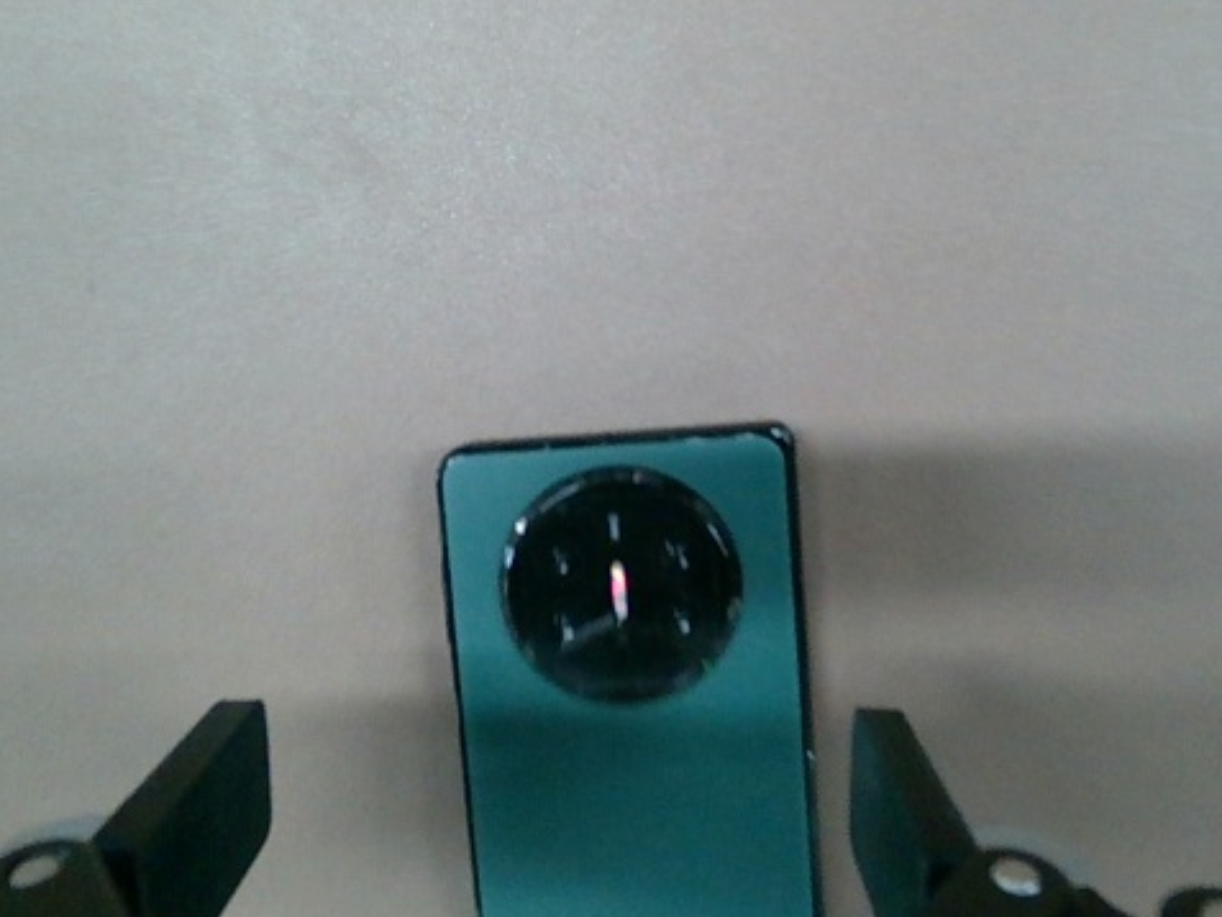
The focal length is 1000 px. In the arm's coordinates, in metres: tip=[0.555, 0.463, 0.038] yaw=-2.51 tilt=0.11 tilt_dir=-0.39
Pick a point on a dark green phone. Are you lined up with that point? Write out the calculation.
Dark green phone: pixel (628, 774)
Spot straight below the gripper: (587, 669)
Gap right in the image ≈ 0.008 m
Gap up in the image ≈ -0.023 m
Image right, in the arm's axes = (cos(yaw), sin(yaw)) = (cos(-2.51), sin(-2.51)) = (-0.807, -0.590)
Image up, in the arm's axes = (-sin(yaw), cos(yaw)) = (0.590, -0.807)
Move = gap right · image right + gap up · image up = 0.008 · (-0.807, -0.590) + (-0.023) · (0.590, -0.807) = (-0.020, 0.014) m
Goal = tip + move = (0.555, 0.463) + (-0.020, 0.014) = (0.535, 0.477) m
Length of the move = √((-0.020)² + 0.014²) = 0.024 m
Lined up (within 0.02 m)? 0.024 ≥ 0.02, so no
